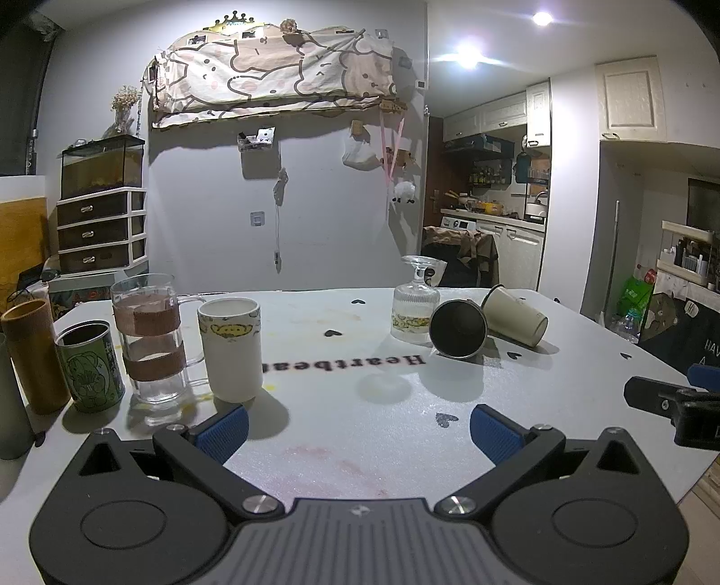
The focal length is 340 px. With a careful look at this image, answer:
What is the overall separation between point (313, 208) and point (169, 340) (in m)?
1.045

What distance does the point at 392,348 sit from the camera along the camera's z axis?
0.482 m

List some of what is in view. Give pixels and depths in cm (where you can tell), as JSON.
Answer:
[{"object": "white paper cup", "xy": [231, 349], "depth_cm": 30.0}, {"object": "bamboo tube", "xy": [34, 353]}, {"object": "green can", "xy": [90, 371], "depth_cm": 26.6}]

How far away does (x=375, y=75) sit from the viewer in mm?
1018

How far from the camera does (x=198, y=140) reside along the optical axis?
1.024 metres

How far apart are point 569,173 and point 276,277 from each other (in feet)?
5.842

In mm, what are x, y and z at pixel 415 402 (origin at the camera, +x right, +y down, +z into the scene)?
(60, 79, 355)

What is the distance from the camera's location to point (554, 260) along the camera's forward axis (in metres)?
1.842

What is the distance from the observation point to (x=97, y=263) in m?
0.894

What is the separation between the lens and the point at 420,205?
1.328m

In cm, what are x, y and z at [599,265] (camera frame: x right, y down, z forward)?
(137.9, -36.8, 154.9)

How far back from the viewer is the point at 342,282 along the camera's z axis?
4.501 feet

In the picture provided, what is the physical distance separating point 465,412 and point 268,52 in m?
1.368

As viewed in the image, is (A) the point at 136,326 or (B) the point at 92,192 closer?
(A) the point at 136,326

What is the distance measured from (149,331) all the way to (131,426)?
9.9 centimetres

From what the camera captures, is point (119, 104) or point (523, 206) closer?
point (119, 104)

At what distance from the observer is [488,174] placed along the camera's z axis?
3066 millimetres

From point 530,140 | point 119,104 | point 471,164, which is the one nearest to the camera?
point 119,104
